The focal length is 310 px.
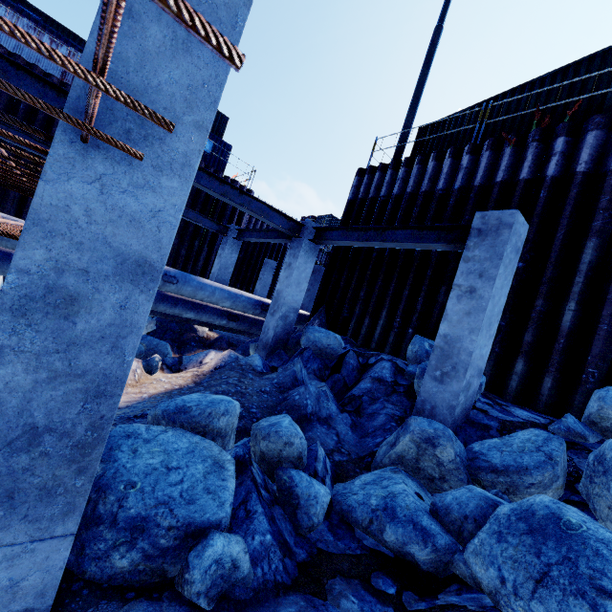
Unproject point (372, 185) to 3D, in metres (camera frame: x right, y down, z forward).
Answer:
(2.28, -4.11, 10.48)

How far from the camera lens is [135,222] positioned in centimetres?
161

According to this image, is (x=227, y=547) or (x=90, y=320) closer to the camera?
(x=90, y=320)

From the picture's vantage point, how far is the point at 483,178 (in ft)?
25.2

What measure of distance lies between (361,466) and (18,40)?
4.58 meters

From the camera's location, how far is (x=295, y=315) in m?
8.73

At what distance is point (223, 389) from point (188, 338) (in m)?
6.06

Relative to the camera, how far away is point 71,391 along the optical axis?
5.18 feet

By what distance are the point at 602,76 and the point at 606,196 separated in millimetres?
3917

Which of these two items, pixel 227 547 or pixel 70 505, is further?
pixel 227 547

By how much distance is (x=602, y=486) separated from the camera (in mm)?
3092

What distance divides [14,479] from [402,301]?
814 cm

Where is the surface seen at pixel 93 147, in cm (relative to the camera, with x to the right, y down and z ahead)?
(-101, -75, 145)

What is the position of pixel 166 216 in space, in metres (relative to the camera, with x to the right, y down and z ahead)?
(-0.77, -0.50, 1.70)

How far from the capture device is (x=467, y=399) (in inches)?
186

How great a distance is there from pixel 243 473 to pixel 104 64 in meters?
2.79

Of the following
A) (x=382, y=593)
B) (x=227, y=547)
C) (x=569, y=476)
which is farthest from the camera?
(x=569, y=476)

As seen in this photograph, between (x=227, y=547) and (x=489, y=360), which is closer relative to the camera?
(x=227, y=547)

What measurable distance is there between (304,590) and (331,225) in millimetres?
33228

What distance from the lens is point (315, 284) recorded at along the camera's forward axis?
1547 centimetres

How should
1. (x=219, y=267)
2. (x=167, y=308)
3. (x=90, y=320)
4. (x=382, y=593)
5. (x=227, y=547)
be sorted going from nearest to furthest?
(x=90, y=320)
(x=227, y=547)
(x=382, y=593)
(x=167, y=308)
(x=219, y=267)

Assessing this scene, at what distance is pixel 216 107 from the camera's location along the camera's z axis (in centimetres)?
175

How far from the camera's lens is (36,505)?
1578 millimetres
